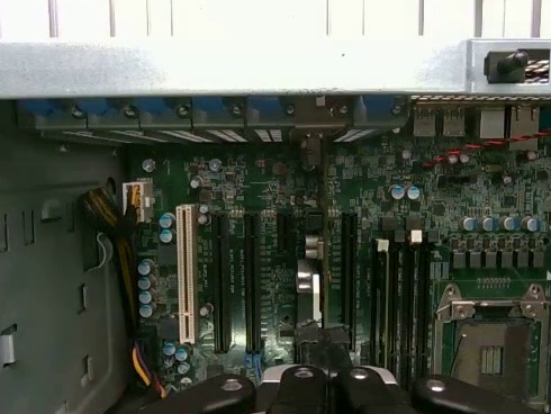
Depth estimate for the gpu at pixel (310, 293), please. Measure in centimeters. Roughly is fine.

21cm

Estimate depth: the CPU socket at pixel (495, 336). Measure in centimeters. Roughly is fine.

28cm

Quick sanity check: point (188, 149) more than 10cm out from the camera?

Yes

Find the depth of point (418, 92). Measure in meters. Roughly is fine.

0.13m

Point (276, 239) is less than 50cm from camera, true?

Yes

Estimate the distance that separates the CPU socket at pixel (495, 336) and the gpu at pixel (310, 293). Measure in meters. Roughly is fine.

0.15m

